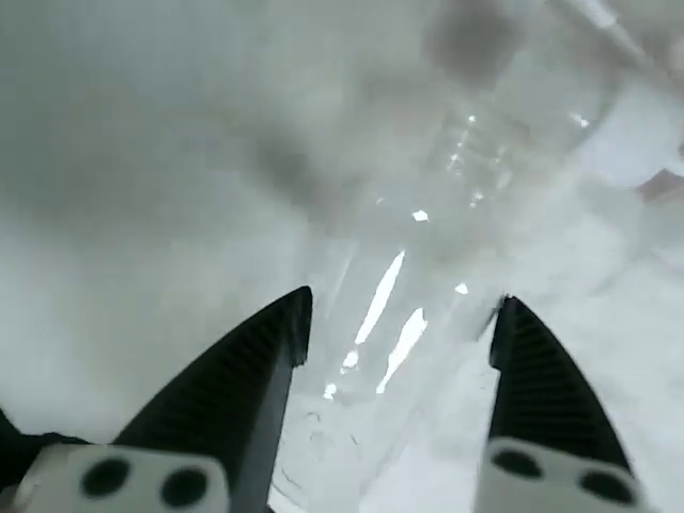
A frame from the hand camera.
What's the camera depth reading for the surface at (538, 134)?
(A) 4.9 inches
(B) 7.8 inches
(A) 4.9 inches
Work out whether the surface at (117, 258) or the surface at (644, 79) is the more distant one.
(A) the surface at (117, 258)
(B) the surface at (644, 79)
(A) the surface at (117, 258)
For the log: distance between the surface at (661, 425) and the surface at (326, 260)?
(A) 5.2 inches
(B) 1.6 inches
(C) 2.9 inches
(A) 5.2 inches
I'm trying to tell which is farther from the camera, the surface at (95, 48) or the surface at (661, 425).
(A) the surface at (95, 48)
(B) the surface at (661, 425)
(B) the surface at (661, 425)
